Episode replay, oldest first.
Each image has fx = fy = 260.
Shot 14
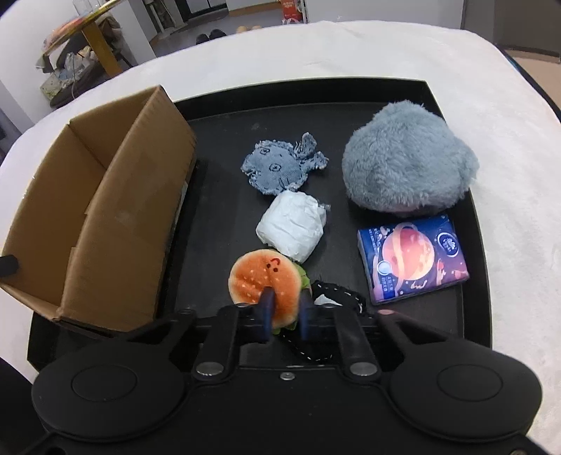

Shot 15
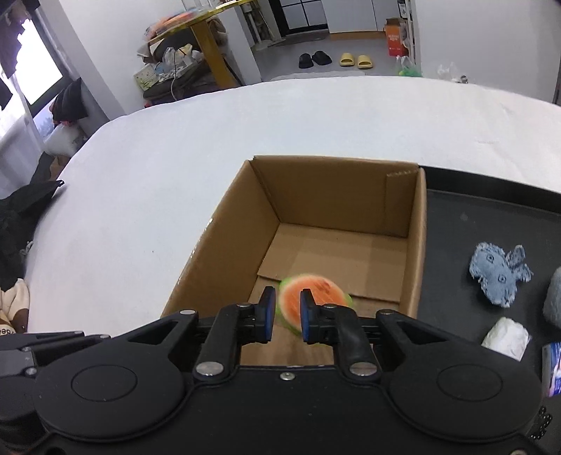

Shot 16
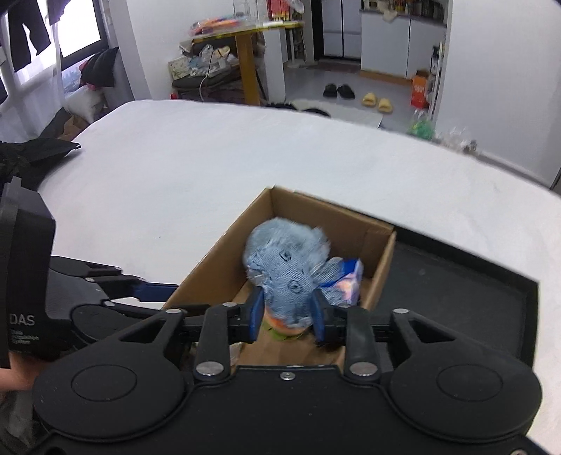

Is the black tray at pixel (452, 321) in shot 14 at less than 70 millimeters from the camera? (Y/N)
N

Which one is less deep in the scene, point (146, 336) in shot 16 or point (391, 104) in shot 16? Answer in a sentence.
Of point (146, 336) in shot 16 and point (391, 104) in shot 16, the one in front from the camera's view is point (146, 336) in shot 16.

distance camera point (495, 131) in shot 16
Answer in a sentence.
The range from the camera to point (495, 131) in shot 16 is 1061 millimeters.

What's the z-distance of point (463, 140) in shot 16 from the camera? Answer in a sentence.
Point (463, 140) in shot 16 lies at roughly 1181 millimeters from the camera.

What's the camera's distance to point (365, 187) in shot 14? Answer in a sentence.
Point (365, 187) in shot 14 lies at roughly 157 millimeters from the camera.

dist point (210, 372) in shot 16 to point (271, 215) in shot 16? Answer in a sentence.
distance from point (210, 372) in shot 16 to point (271, 215) in shot 16 is roughly 273 millimeters

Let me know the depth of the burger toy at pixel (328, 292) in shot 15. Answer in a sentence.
Seen from the camera, the burger toy at pixel (328, 292) in shot 15 lies at a depth of 204 millimeters.

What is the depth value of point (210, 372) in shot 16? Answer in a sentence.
The photo places point (210, 372) in shot 16 at a depth of 54 millimeters.

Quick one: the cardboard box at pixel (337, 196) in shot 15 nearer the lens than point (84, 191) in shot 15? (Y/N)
Y

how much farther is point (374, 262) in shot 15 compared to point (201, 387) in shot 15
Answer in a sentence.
Relative to point (201, 387) in shot 15, point (374, 262) in shot 15 is further back by 186 millimeters.

